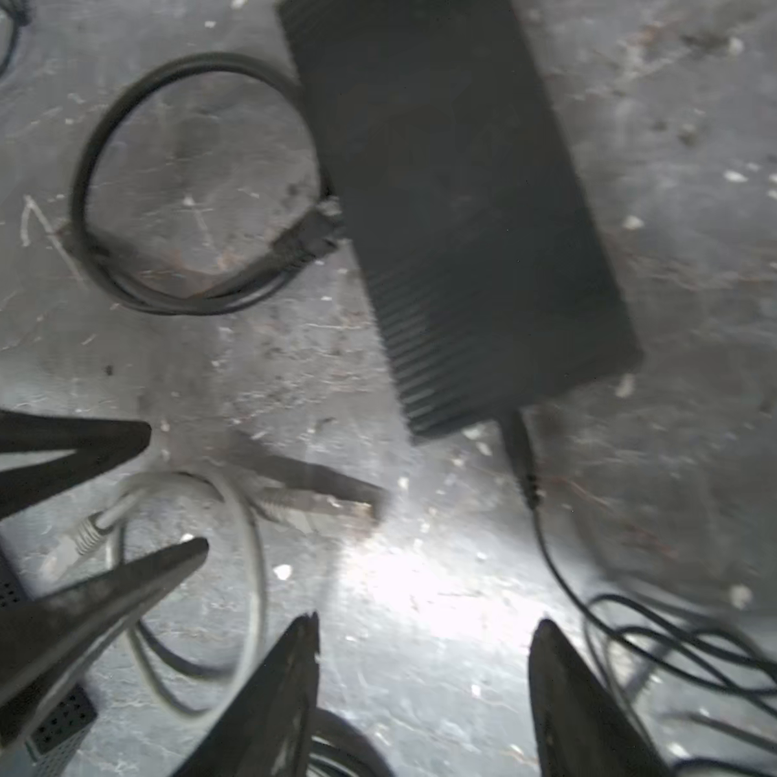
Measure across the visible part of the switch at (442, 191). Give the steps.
Real size ~ 6.6 cm
Edge pixels: (344, 224), (567, 149)
Size in pixels = sqrt((567 - 344)**2 + (224 - 149)**2) = 235 px
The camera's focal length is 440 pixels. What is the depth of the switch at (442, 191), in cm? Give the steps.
Depth = focal length * real size / size in pixels = 440 * 6.6 / 235 = 12.4 cm
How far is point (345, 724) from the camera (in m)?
0.167
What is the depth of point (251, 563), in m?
0.182
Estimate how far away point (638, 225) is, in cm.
12.8
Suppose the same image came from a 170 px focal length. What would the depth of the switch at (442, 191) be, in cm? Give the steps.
Depth = focal length * real size / size in pixels = 170 * 6.6 / 235 = 4.8 cm
